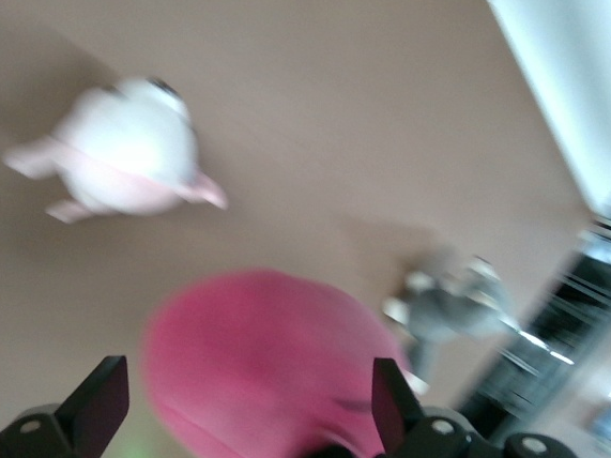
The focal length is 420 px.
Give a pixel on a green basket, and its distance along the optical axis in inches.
I can't find the green basket in this picture.
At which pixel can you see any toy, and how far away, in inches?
(262, 370), 7.6 inches
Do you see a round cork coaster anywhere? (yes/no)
no
